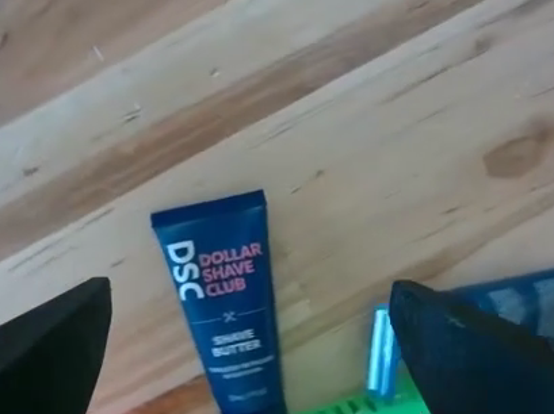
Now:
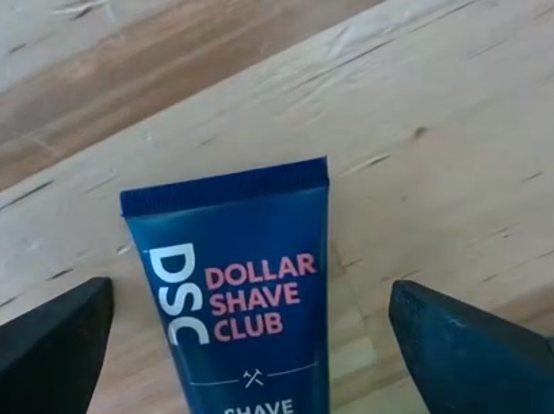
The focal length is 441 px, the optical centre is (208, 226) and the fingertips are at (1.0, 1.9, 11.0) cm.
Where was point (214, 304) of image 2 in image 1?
[205, 275]
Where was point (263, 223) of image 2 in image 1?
[230, 227]
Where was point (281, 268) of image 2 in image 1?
[242, 252]
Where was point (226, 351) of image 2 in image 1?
[214, 301]
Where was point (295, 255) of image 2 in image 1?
[250, 244]
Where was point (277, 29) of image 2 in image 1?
[235, 120]
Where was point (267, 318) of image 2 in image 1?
[236, 281]
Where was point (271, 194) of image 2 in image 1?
[234, 210]
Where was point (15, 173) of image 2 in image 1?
[94, 204]
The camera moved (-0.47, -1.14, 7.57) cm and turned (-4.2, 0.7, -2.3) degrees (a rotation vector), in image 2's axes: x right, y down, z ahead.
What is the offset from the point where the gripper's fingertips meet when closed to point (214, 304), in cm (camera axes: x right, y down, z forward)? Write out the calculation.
Match in image 1: (205, 275)
Lens distortion: small
Without the rotation = (205, 275) rotated by (4.2, -0.7, 2.3) degrees = (198, 242)
Disparity in y = 242 − 304 = -62 px
Pixels from centre = 242 − 226 = 16 px
Depth = (focal length × move down − pixels from centre × move ahead) ÷ disparity = (441 × (-1.14) − 16 × 7.57) ÷ (-62) = (-502.74 − 121.12) ÷ (-62) = -623.86 ÷ (-62) = 10.1 cm
Right of the camera = (x − centre x) × depth ÷ focal length = (214 − 208) × 10.1 ÷ 441 = 0.1 cm
Down from the camera = (y − centre y) × depth ÷ focal length = (304 − 226) × 10.1 ÷ 441 = 1.8 cm
Offset = (right, down, depth) − fingertips = (0.1, 1.8, 10.1) − (1.0, 1.9, 11.0) = (-0.9, -0.1, -0.9) cm
Between the fingers? yes
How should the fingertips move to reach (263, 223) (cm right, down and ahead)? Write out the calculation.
Match in image 1: (230, 227)
Lens distortion: small
Without the rotation = (230, 227) rotated by (4.2, -0.7, 2.3) degrees = (225, 195)
Disparity in x = 225 − 263 = -38 px
Pixels from centre = 225 − 208 = 17 px
Depth = (focal length × move right − pixels from centre × move ahead) ÷ disparity = (441 × (-0.47) − 17 × 7.57) ÷ (-38) = (-207.27 − 128.69) ÷ (-38) = -335.96 ÷ (-38) = 8.8 cm
Right of the camera = (x − centre x) × depth ÷ focal length = (263 − 208) × 8.8 ÷ 441 = 1.1 cm
Down from the camera = (y − centre y) × depth ÷ focal length = (223 − 226) × 8.8 ÷ 441 = -0.1 cm
Offset = (right, down, depth) − fingertips = (1.1, -0.1, 8.8) − (1.0, 1.9, 11.0) = (0.1, -2.0, -2.2) cm
Between the fingers? no
